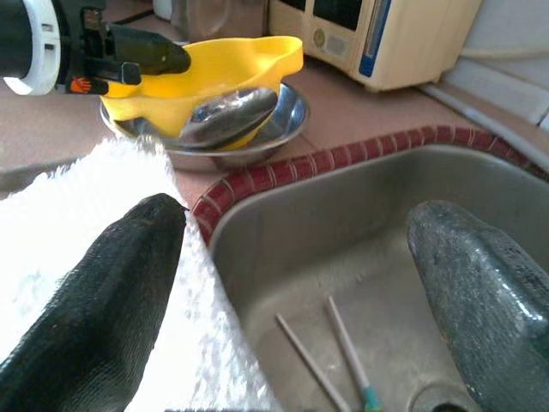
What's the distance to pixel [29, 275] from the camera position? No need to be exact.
145 mm
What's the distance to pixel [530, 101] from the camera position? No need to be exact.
376 mm
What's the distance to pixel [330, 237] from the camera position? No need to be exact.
354 mm
